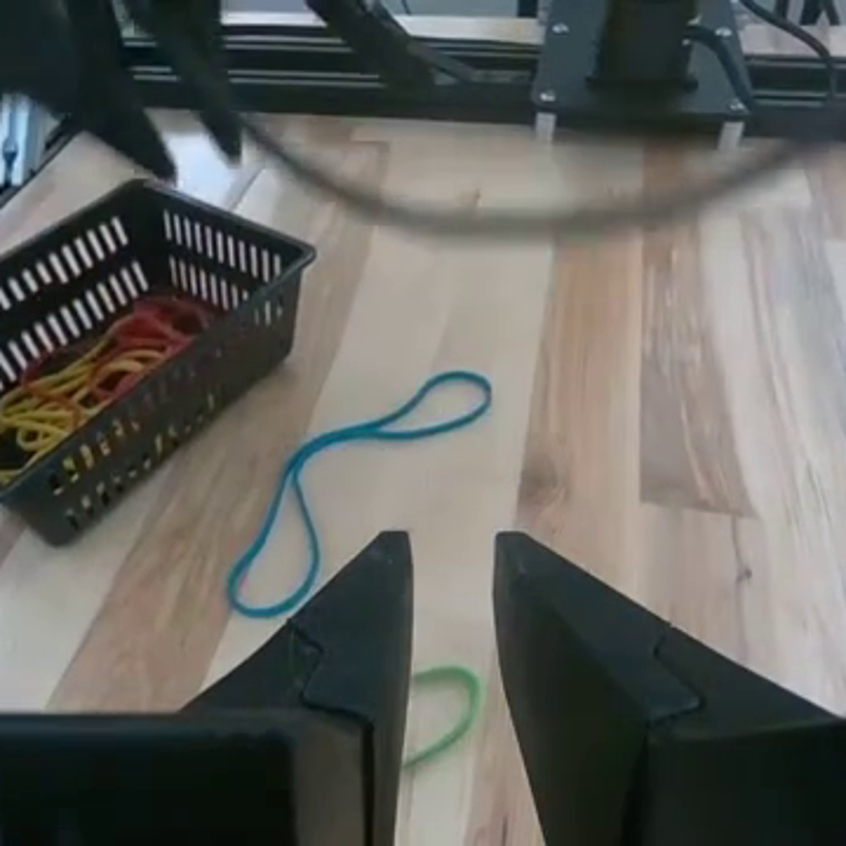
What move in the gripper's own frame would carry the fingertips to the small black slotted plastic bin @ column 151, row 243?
11.9 centimeters left, 1.2 centimeters up and 26.6 centimeters forward
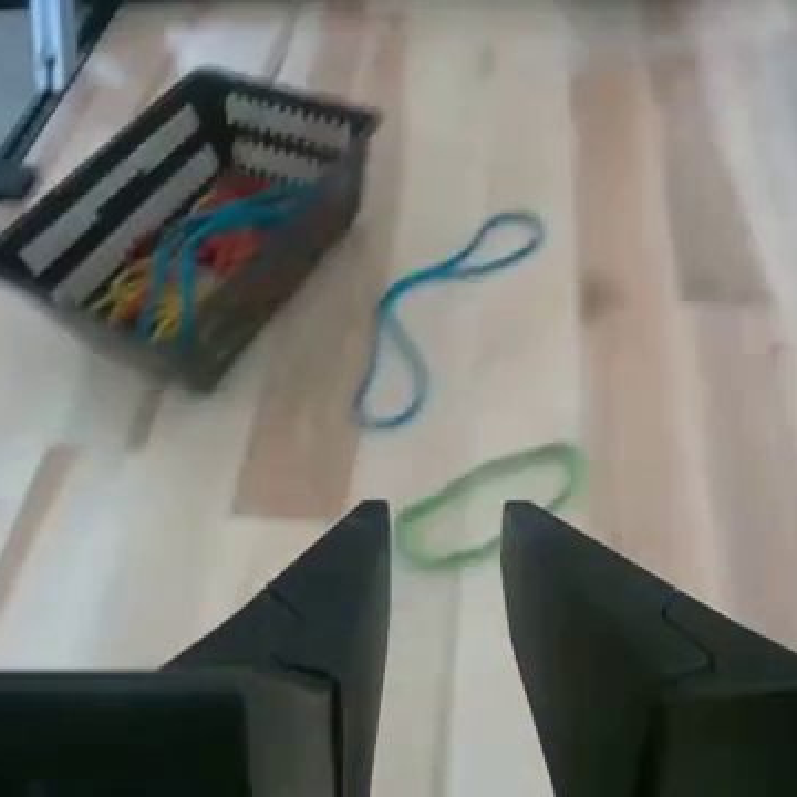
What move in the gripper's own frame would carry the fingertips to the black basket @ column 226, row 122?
9.1 centimeters left, 6.2 centimeters up and 29.8 centimeters forward
